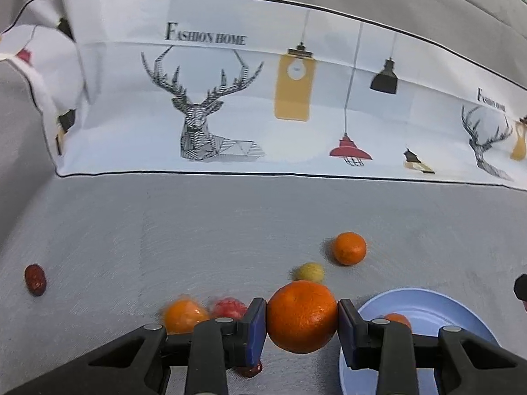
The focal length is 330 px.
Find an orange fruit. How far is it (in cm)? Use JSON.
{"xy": [302, 311], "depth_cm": 13.8}
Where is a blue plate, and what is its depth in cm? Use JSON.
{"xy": [427, 309], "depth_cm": 33.7}
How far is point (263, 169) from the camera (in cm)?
46.3
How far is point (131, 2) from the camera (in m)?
0.347
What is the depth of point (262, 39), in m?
0.460
